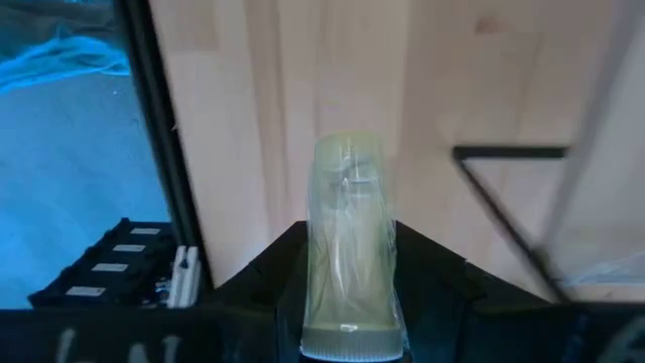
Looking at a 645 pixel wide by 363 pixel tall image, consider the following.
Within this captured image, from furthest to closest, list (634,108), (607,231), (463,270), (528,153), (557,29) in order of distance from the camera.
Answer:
(528,153), (557,29), (607,231), (634,108), (463,270)

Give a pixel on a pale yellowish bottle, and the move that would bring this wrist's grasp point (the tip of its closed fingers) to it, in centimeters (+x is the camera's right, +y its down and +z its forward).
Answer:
(347, 242), offset (-0.3, 0.0, -1.2)

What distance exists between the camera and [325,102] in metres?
0.26

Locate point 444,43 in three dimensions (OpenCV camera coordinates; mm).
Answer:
(89, -97, 232)

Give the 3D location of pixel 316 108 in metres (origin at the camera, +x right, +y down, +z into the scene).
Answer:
(-0.003, -0.057, 0.262)

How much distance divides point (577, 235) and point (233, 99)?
23.8cm

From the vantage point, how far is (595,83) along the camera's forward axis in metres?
0.23

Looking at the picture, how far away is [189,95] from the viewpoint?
269 millimetres

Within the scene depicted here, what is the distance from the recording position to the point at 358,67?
245 mm

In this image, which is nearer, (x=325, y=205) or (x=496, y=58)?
(x=325, y=205)

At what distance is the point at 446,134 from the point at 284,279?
9.04 inches

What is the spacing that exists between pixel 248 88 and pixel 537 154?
0.780 ft

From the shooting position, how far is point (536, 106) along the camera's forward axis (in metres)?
0.24

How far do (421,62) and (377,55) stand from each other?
0.03 m

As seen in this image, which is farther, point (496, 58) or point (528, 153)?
point (528, 153)

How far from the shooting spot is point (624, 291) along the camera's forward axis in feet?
1.01

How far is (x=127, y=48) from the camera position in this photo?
0.833ft

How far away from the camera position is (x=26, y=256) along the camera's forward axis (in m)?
1.52
